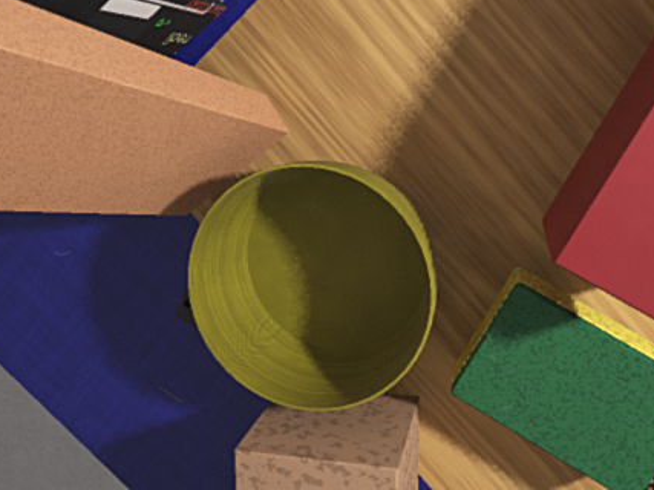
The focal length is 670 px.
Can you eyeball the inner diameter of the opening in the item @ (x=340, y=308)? 10.5 cm
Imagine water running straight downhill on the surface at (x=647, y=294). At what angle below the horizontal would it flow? 0 degrees
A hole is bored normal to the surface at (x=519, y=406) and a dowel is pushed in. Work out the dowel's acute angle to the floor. 90 degrees
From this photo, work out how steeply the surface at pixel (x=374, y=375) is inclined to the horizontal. 85 degrees
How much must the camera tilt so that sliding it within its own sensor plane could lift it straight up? 70 degrees
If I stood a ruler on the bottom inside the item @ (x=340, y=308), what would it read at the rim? 5.0 cm
